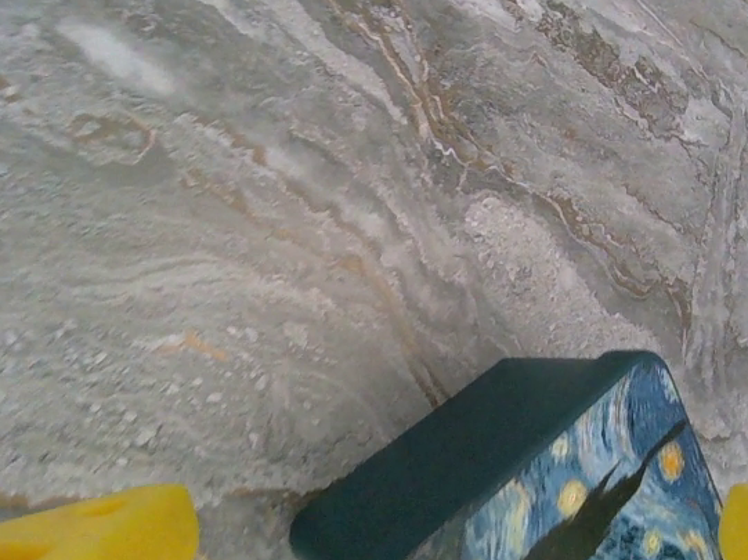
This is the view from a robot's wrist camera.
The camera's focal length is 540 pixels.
Q: Would you say the tin near (553, 533) is left or right of the gripper?
A: right
Q: How much does the wrist need to advance for the fingertips to be even with the tin near (553, 533)? Roughly is fine.
A: 5 centimetres
Q: In the tool frame, where vertically is the tin near (553, 533) compared with the gripper's line of pointing? Roughly is fine.
A: 6 centimetres down
